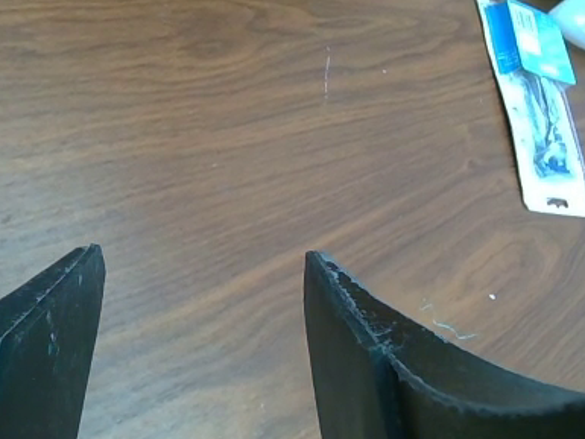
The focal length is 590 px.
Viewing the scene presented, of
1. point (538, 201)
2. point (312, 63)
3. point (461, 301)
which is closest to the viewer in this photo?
point (312, 63)

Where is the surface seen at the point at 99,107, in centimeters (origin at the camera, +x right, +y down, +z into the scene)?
(-9.4, -5.5, 27.8)

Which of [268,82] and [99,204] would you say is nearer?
[99,204]

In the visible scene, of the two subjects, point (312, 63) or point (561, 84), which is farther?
point (561, 84)

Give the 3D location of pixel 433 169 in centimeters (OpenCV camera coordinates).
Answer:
(9.9, -3.6, 43.0)

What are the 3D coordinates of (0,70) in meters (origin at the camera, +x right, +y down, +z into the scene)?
(-0.132, -0.067, 0.251)

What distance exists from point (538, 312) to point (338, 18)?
26.3 cm

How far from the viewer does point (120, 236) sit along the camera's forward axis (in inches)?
10.65

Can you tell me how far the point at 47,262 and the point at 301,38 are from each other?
0.218m

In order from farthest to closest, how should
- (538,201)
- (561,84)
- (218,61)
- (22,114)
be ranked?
(561,84)
(538,201)
(218,61)
(22,114)

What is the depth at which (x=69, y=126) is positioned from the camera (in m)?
0.266

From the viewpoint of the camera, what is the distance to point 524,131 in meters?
0.513

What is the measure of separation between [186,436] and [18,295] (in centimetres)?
18.3

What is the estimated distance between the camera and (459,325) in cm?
40.6

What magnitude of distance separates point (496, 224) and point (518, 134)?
0.310 ft

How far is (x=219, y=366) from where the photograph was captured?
0.288m

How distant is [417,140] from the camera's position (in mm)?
426

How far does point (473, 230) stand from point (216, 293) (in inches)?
8.78

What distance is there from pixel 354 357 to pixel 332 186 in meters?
0.274

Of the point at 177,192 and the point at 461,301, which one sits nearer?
the point at 177,192

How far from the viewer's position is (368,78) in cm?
40.9

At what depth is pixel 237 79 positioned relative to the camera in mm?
336

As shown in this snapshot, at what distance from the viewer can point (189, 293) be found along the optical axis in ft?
0.939
